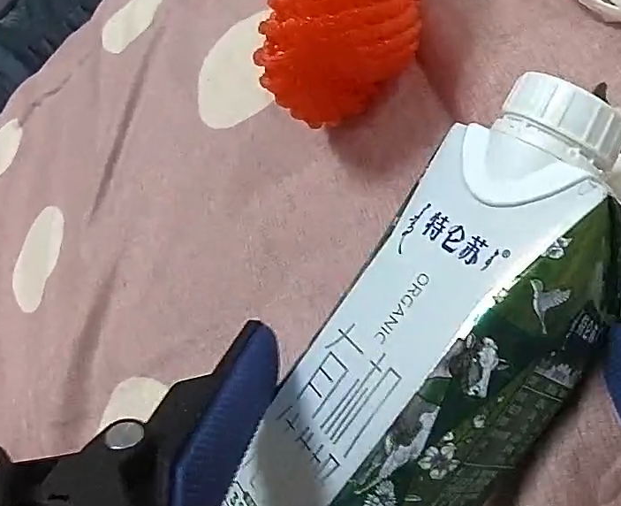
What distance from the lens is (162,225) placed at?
0.244 m

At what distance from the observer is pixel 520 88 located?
10.4cm

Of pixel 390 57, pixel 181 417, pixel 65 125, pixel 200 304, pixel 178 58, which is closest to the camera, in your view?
pixel 181 417

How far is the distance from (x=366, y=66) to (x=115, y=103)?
218 mm

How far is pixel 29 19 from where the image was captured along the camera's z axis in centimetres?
92.8

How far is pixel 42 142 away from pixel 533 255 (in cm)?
39.6

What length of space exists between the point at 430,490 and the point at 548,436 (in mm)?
32

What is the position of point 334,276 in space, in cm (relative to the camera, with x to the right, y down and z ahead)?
(0.8, 0.8, 17.9)

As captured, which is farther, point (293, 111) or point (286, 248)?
point (286, 248)

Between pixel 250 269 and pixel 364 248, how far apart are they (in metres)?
0.049

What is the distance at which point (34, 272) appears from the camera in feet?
1.058

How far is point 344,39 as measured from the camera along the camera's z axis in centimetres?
14.8

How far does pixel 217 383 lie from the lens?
9.8 centimetres

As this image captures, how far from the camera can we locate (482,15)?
6.75 inches

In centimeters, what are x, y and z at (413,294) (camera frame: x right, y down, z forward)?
(2.0, 0.8, 10.4)

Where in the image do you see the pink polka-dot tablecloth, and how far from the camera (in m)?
(89,141), 0.326 m

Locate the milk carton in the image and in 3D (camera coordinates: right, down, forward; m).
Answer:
(443, 354), at (0.023, 0.019, 0.096)

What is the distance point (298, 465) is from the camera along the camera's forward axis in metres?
0.109

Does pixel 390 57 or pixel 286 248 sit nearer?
pixel 390 57
